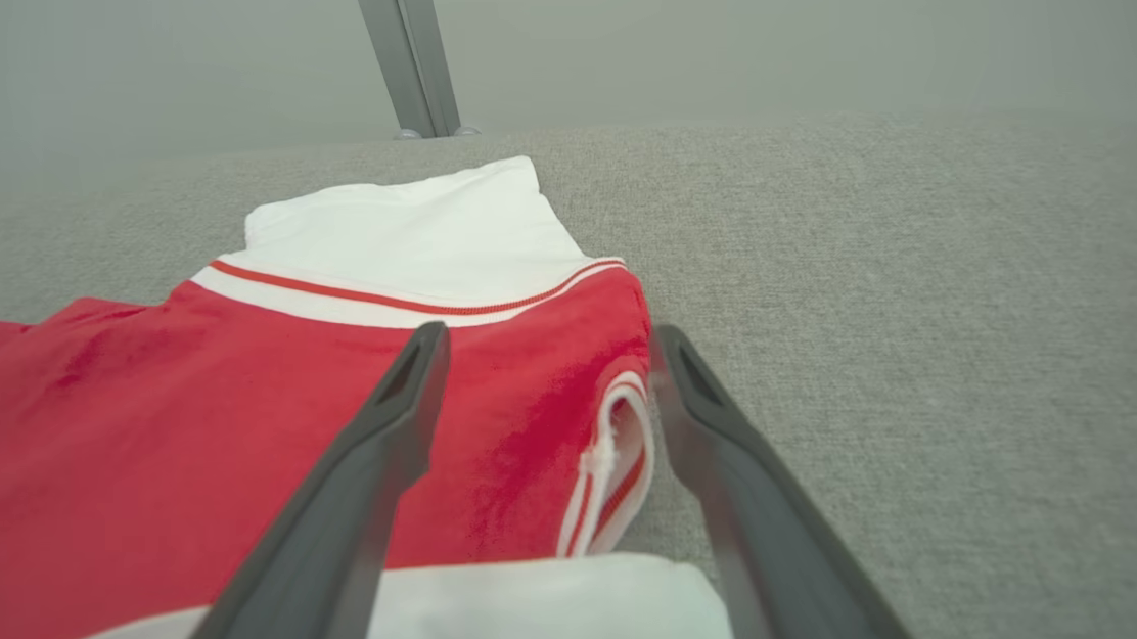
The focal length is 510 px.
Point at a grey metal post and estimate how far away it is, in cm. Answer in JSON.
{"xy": [397, 34], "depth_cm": 52.8}
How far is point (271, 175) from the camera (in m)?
0.297
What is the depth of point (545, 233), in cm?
20.8
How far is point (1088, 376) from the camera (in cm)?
13.7
